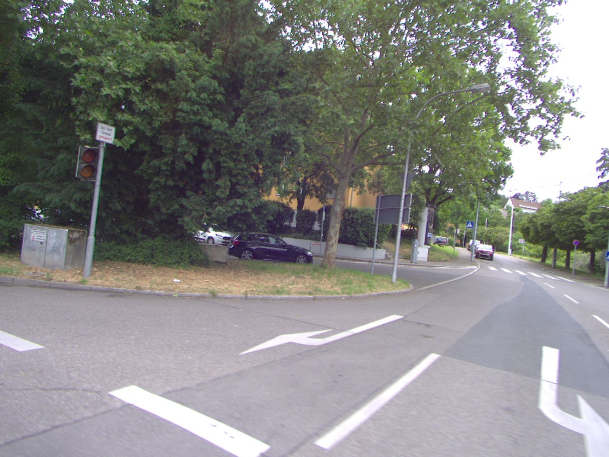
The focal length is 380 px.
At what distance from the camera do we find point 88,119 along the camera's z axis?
9.34 meters

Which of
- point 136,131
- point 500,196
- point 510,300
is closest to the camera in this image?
point 136,131

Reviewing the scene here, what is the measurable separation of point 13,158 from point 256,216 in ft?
23.2

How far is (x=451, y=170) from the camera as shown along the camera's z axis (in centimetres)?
1584

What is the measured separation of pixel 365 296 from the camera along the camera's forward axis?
1118 centimetres

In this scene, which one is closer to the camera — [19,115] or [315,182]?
[19,115]

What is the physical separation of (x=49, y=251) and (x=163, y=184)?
317 centimetres

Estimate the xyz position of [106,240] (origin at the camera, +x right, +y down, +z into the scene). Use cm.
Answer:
(-605, 35, 1160)

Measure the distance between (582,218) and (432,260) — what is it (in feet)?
38.0

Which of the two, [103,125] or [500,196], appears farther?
[500,196]

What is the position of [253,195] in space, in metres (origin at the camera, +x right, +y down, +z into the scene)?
(-1.43, -0.89, 10.70)

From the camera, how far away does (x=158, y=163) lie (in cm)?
1010

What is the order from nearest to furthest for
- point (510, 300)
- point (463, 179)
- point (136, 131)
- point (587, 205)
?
1. point (136, 131)
2. point (510, 300)
3. point (463, 179)
4. point (587, 205)

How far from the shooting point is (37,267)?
376 inches

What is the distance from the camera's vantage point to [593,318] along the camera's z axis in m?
10.8

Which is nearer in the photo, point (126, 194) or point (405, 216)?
point (126, 194)

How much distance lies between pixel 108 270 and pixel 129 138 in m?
3.46

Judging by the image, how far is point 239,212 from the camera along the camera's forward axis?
10.8 meters

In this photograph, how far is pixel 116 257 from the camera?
37.7ft

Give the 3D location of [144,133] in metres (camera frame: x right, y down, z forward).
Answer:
(-4.16, -2.38, 9.95)

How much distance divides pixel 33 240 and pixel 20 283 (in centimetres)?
159

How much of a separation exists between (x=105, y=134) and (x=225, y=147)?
285 centimetres

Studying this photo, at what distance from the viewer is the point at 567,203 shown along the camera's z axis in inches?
1256
